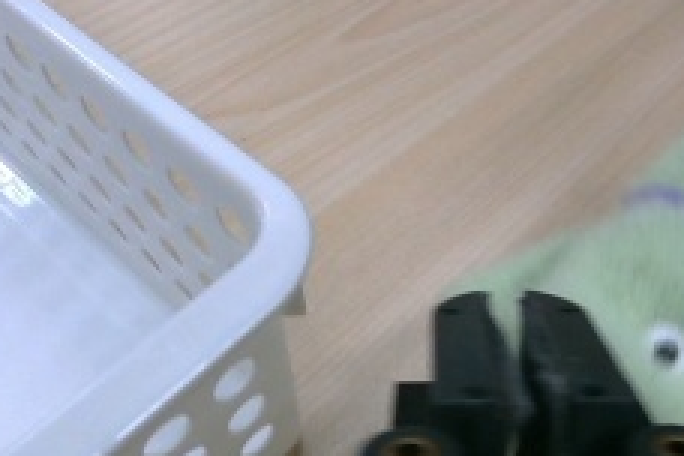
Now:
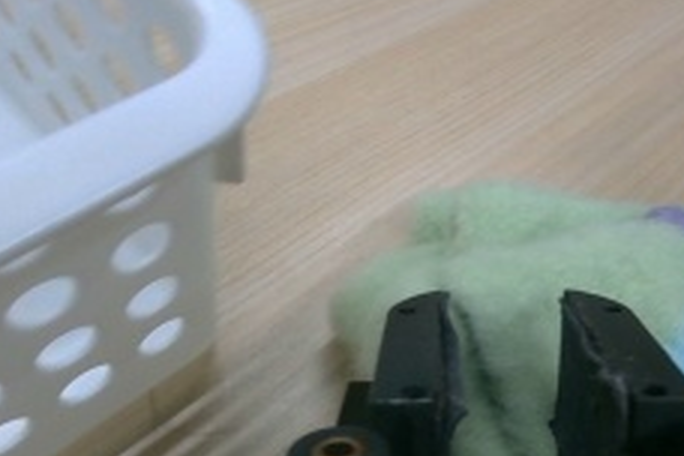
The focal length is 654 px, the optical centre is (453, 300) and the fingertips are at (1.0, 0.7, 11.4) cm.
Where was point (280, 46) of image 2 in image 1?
[322, 161]
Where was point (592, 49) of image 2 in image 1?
[603, 107]
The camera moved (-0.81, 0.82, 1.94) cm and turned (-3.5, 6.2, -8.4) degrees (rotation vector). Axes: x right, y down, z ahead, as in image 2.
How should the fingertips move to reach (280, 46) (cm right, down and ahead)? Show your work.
Same point in image 1: (322, 161)
Lens distortion: small
Without the rotation = (322, 161) rotated by (3.5, -6.2, 8.4) degrees = (270, 91)
Shift in y = 91 - 46 = 45 px
Pixels from centre = 91 - 300 = -209 px
Depth = (focal length * move down - pixels from centre * move ahead) / shift = (654 * 0.82 - (-209) * 1.94) / 45 = (536.28 - (-405.46)) / 45 = 941.74 / 45 = 20.9 cm
Right of the camera = (x - centre x) * depth / focal length = (280 - 453) * 20.9 / 654 = -5.5 cm
Down from the camera = (y - centre y) * depth / focal length = (46 - 300) * 20.9 / 654 = -8.1 cm
From the fingertips = (right, down, depth) - fingertips = (-5.5, -8.1, 20.9) - (1.0, 0.7, 11.4) = (-6.5, -8.8, 9.5) cm
Between the fingers? no
